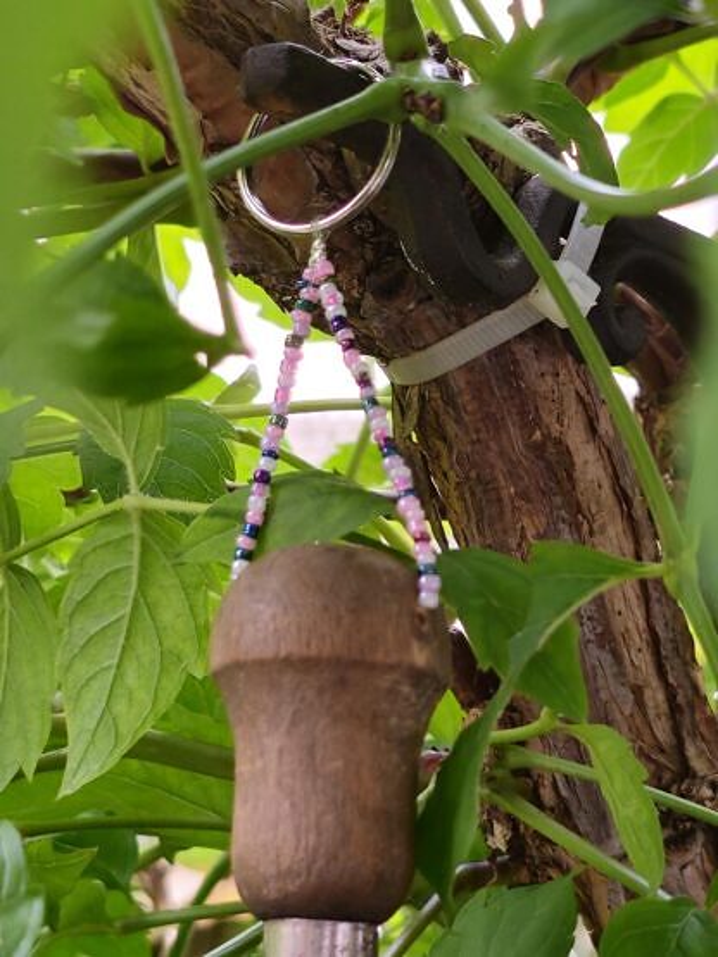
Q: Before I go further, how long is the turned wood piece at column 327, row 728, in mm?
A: 61 millimetres.
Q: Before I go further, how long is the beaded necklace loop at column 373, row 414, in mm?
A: 68 millimetres.
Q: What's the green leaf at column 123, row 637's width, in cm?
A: About 3 centimetres, judging by the image.
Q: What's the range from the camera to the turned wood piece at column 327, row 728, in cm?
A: Roughly 34 centimetres from the viewpoint.
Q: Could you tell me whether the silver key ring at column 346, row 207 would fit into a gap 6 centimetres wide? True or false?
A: true
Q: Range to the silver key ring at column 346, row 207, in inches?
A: It's about 15 inches away.
